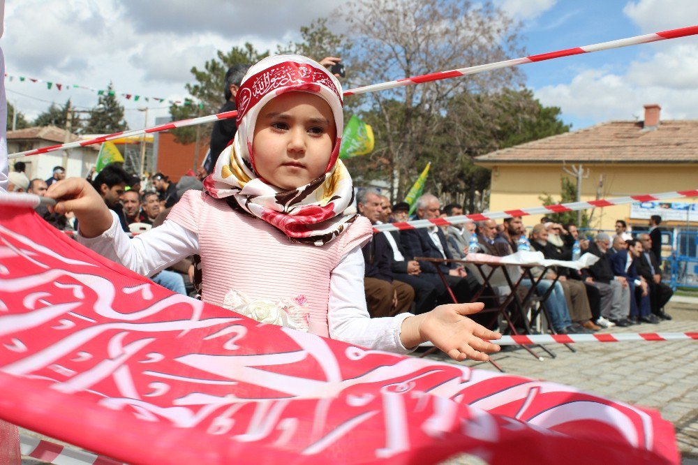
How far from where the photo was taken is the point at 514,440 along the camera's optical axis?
87 cm

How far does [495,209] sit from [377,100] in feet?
30.6

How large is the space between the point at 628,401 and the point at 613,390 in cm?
35

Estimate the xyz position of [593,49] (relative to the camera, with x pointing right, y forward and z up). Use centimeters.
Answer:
(108, 294, 81)

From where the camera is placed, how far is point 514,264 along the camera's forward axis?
6.27 m

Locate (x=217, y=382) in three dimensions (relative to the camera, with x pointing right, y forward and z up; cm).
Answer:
(-23, 116, -26)

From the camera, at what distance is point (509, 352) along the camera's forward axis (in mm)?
6988

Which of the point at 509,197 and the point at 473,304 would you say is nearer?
the point at 473,304

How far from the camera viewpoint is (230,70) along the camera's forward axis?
4.35 metres

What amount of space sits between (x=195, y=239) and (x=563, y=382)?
4074 millimetres

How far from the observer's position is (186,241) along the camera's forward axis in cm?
198

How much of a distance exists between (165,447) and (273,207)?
1.10 metres

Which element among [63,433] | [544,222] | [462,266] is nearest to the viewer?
[63,433]

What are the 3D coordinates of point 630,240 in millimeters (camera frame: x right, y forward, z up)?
(5316, 12523, -152)

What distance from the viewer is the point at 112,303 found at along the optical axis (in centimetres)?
145

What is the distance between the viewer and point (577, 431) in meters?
1.02

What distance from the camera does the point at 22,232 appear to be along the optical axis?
143 centimetres

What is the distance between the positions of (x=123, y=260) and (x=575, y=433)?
1288 millimetres

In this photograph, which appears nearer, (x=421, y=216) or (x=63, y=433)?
(x=63, y=433)

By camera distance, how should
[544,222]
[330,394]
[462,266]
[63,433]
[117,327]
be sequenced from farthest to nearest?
[544,222]
[462,266]
[117,327]
[330,394]
[63,433]

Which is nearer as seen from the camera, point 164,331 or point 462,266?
point 164,331

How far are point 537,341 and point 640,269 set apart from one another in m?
10.4

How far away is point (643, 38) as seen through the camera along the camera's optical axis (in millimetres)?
2797
